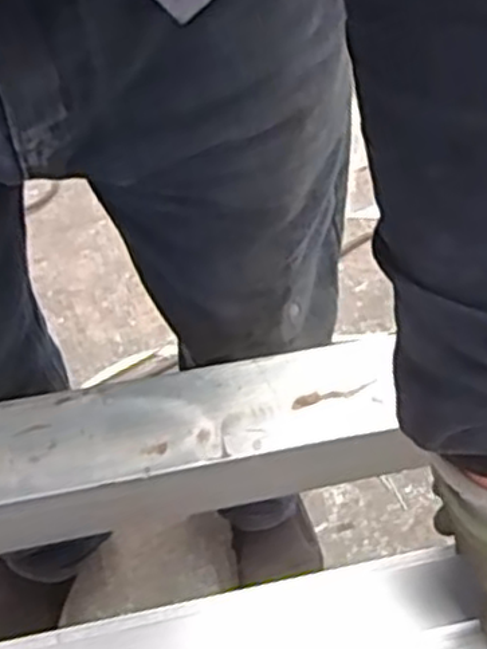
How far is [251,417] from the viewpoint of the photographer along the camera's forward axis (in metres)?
0.599

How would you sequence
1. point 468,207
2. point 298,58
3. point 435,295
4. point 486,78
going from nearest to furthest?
point 486,78
point 468,207
point 435,295
point 298,58

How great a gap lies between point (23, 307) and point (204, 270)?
0.522 feet

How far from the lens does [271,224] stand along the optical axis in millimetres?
602

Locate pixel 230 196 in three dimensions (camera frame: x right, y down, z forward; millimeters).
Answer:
(-8, -79, 554)

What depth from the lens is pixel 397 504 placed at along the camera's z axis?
3.581 feet

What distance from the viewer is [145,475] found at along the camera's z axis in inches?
22.38

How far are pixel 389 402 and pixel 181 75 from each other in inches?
10.22

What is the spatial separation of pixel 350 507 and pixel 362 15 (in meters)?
0.878

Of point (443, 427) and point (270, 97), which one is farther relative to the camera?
point (270, 97)

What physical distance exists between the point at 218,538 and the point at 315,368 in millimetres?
507

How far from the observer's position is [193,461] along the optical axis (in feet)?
1.887

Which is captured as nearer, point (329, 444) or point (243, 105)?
point (243, 105)

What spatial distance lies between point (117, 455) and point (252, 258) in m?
0.169

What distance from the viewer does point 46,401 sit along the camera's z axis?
593 mm

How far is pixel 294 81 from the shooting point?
518 millimetres

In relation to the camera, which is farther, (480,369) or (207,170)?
(207,170)

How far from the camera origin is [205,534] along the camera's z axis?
1058mm

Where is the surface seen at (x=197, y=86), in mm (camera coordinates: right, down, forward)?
(-24, -128, 490)

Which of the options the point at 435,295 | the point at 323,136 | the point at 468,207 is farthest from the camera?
the point at 323,136

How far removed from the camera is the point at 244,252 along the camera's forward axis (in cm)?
61.4

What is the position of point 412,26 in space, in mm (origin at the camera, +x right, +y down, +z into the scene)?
(51, -89, 270)

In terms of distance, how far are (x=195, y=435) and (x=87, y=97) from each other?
0.230 meters
